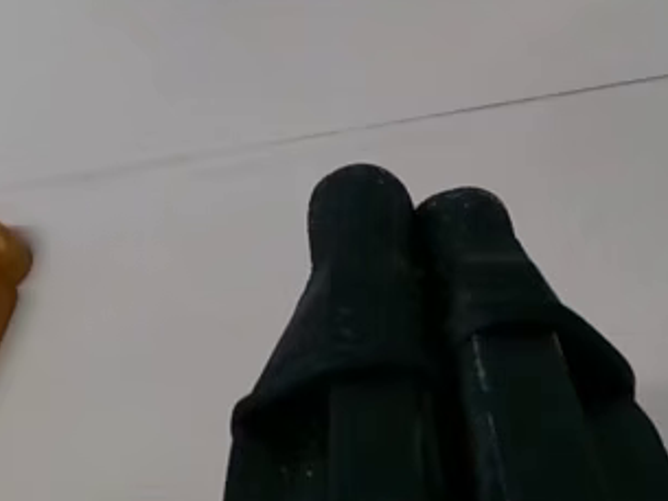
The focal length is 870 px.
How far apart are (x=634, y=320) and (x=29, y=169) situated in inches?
10.73

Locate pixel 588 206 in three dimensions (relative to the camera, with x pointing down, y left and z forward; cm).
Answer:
(-1.1, -6.3, 21.5)

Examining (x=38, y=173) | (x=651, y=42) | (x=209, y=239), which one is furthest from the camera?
(x=38, y=173)

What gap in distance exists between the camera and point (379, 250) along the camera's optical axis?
83 mm

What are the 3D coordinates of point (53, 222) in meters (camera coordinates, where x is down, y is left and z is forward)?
(-0.011, 0.109, 0.334)

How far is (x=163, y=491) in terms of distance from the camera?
22.8cm

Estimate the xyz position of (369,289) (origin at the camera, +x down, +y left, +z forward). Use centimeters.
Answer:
(0.3, -0.3, 7.7)

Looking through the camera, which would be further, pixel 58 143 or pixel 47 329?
pixel 58 143

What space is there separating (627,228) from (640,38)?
6.6 centimetres

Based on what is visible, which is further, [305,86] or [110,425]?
[305,86]

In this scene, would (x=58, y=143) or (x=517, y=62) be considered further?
(x=58, y=143)

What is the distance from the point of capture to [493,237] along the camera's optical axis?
8.8cm

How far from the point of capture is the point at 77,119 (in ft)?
1.241

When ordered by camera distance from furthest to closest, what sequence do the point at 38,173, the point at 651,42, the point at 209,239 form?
1. the point at 38,173
2. the point at 209,239
3. the point at 651,42

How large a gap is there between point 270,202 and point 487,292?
204 mm

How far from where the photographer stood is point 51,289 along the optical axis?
0.308 m

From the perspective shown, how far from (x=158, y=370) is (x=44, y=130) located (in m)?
0.178

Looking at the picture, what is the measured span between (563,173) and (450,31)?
0.082 meters

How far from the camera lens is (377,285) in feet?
0.255

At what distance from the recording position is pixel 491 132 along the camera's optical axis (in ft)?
0.805

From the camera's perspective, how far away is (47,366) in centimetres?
28.3

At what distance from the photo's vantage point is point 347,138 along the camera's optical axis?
0.276 metres

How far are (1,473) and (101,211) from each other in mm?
102
